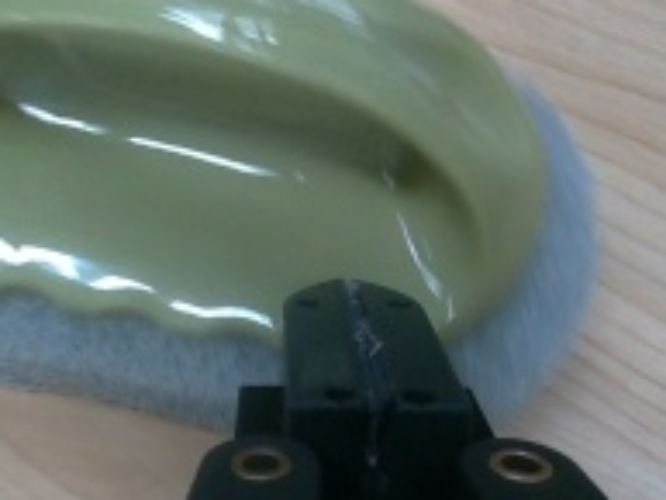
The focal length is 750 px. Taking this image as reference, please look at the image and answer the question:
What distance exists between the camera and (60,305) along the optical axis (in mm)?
125

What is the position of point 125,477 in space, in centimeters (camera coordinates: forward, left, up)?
(11.9, 3.4, -3.8)

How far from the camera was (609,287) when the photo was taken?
14.7cm

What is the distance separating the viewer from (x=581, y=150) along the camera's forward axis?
167mm

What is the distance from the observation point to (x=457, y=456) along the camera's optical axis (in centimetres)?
7.7

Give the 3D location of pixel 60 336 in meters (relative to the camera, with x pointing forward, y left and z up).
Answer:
(0.127, 0.048, -0.015)

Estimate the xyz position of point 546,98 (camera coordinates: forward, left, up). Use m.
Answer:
(0.174, -0.047, 0.033)

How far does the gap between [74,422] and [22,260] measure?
1.17 inches

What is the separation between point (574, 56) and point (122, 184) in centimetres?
11.4

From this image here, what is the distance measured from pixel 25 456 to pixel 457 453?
78 millimetres

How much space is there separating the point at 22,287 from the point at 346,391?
72 mm

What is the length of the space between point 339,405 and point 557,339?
0.205 feet

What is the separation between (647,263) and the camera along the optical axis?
152 mm

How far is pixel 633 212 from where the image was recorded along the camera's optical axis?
15.9 cm

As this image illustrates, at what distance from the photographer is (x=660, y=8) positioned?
194 millimetres

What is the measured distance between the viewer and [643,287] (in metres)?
0.15

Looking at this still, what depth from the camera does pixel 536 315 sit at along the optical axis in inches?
5.05

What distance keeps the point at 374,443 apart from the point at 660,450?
0.243ft
